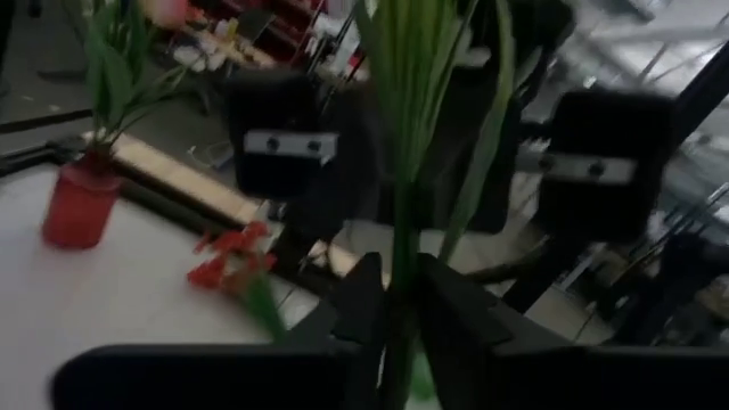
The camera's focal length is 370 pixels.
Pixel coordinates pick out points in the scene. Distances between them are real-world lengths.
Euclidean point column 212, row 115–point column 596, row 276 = 478 centimetres
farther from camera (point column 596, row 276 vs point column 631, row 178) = point column 596, row 276
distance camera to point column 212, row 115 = 333 centimetres
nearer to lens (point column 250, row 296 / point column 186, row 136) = point column 250, row 296
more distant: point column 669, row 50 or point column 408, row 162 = point column 669, row 50
